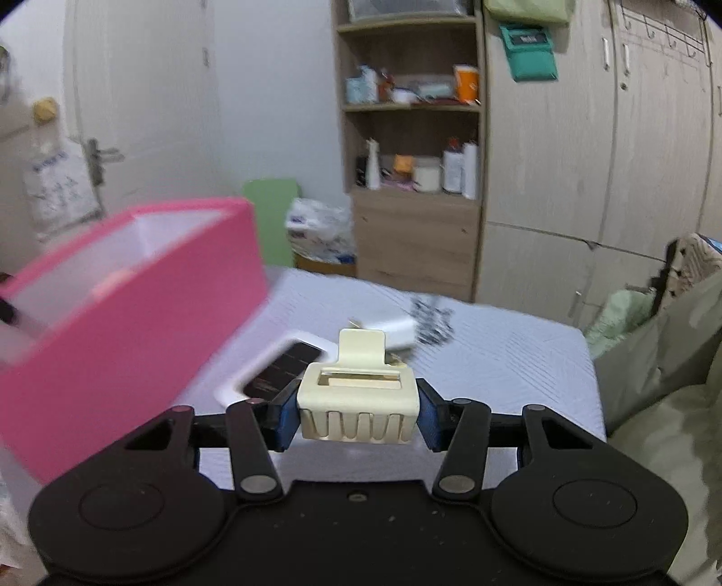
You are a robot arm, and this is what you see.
Estimate how far from the lens the white-covered table seen at (497,361) is.

0.271 metres.

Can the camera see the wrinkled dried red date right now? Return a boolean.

false

